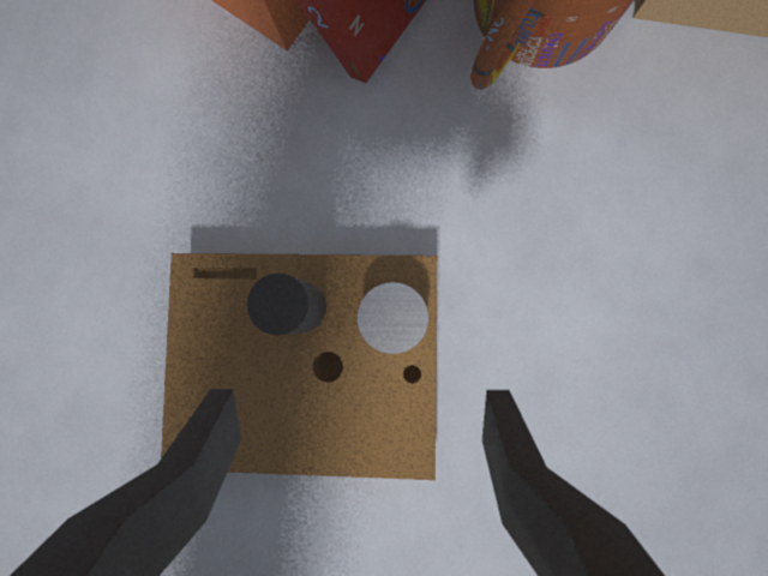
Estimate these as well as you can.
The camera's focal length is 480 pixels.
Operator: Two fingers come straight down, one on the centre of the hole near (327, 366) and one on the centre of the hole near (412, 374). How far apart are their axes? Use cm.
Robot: 4.2
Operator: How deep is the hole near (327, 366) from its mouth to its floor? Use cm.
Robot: 1.7
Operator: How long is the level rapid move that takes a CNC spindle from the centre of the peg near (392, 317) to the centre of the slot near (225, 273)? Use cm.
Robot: 9.0
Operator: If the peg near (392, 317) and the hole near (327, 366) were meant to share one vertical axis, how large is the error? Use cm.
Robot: 4.1
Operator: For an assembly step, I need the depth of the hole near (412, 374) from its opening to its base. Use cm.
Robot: 1.2
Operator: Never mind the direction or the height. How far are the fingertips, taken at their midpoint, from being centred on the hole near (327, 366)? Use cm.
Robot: 2.8
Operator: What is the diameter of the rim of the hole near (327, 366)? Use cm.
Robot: 1.6
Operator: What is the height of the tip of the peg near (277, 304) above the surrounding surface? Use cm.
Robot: 4.2
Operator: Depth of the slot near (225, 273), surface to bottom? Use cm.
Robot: 0.5
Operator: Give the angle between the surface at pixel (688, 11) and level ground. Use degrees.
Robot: 90
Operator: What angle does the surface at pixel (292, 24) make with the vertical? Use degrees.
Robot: 0
